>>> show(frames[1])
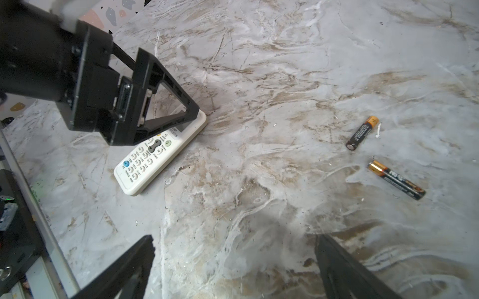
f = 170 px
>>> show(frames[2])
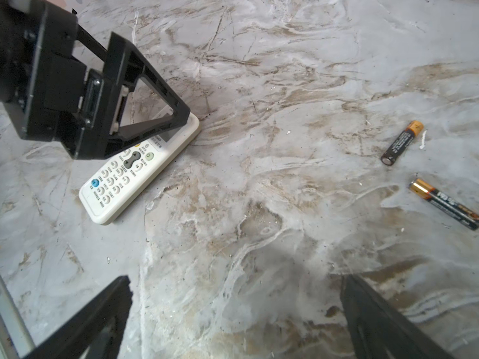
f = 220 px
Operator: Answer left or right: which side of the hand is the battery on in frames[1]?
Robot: right
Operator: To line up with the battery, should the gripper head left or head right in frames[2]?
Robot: right
